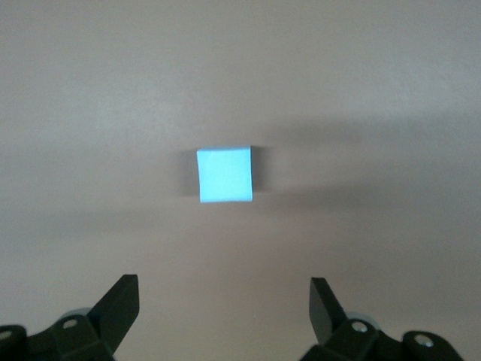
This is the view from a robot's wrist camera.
**How far forward until the jaws are level with the blue block? Use a full sentence.**
The fingertips would draw level with the blue block after a forward move of 0.166 metres.

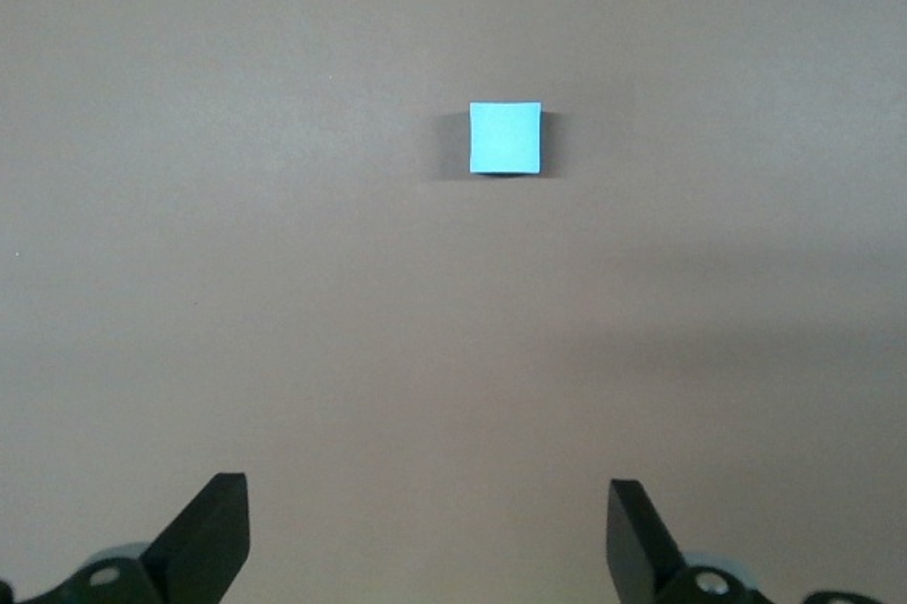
**How far forward until the jaws are level with the blue block? Use a full sentence.**
The fingertips would draw level with the blue block after a forward move of 0.378 metres.

